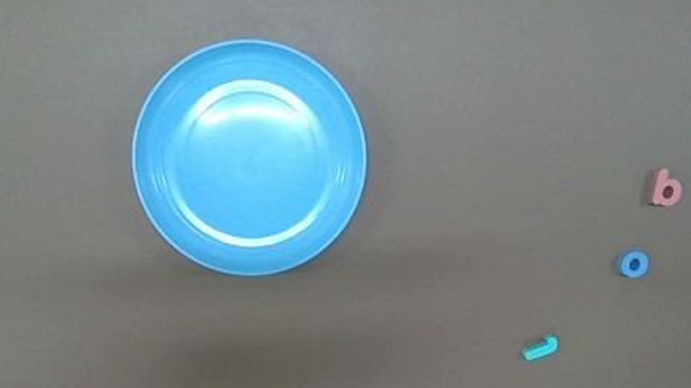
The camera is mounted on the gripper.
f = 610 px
Input: Looking at the picture, what's the actual width of the blue plate, in centimetres? Format: JSON
Output: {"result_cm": 19.6}
Input: Need depth of the blue plate from the camera. Measure in centimetres. Format: JSON
Output: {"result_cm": 53.2}
